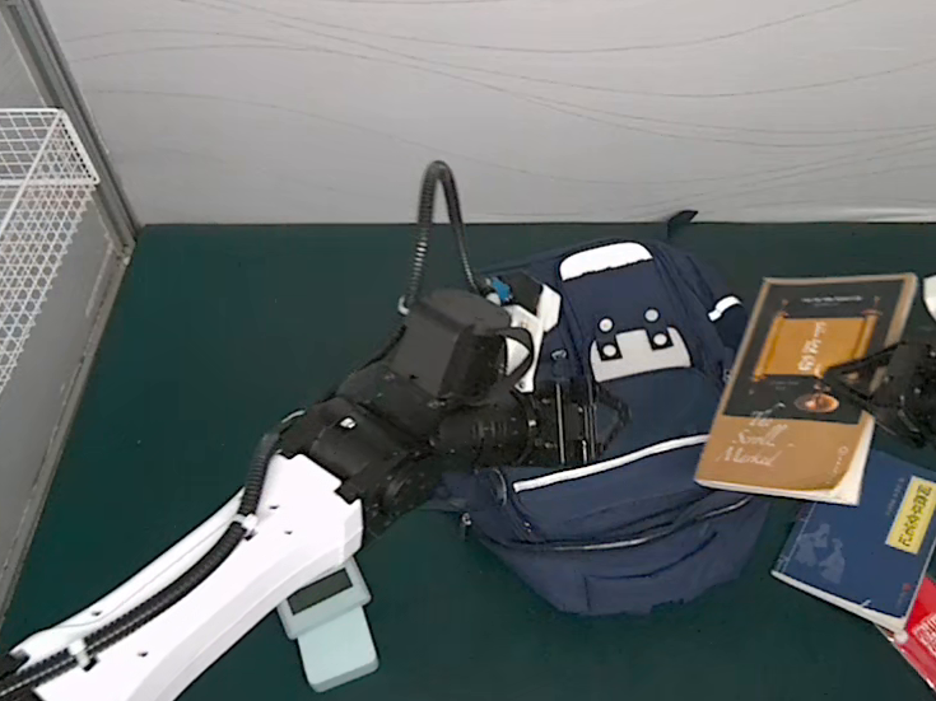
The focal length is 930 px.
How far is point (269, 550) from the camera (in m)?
0.497
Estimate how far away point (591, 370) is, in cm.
103.8
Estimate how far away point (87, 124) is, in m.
1.119
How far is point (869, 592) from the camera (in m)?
0.889
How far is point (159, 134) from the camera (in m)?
1.148
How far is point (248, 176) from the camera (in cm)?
120.9
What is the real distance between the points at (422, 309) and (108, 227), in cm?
81.2
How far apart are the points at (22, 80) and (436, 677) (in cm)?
78.6
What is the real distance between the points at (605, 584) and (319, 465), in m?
0.417
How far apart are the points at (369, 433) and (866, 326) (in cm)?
43.4
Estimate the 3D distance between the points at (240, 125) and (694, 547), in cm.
73.4
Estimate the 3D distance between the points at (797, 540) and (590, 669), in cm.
25.1
